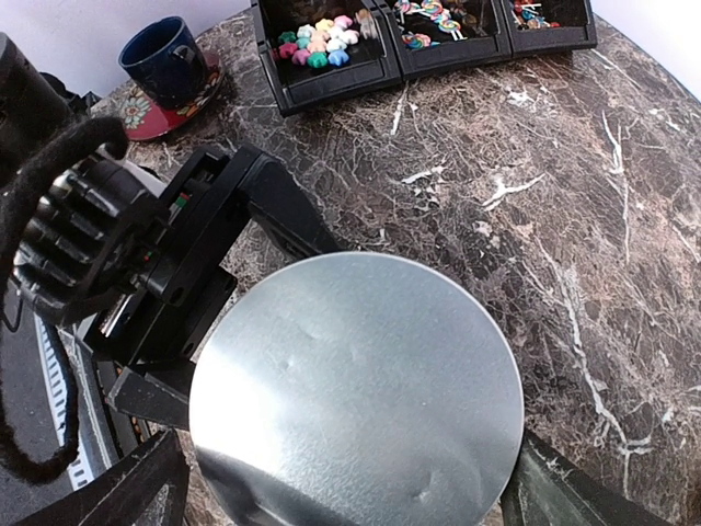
L/R offset from the fingertips to the dark blue cup at pixel (164, 60)	left: 191mm
forward distance from fingertips along the gripper's axis to the dark blue cup at pixel (164, 60)	333mm
